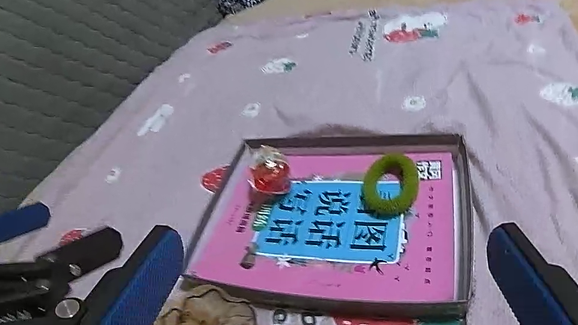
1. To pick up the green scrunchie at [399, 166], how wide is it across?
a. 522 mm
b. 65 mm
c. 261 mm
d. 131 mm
b
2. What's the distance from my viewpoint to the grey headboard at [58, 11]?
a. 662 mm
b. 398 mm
a
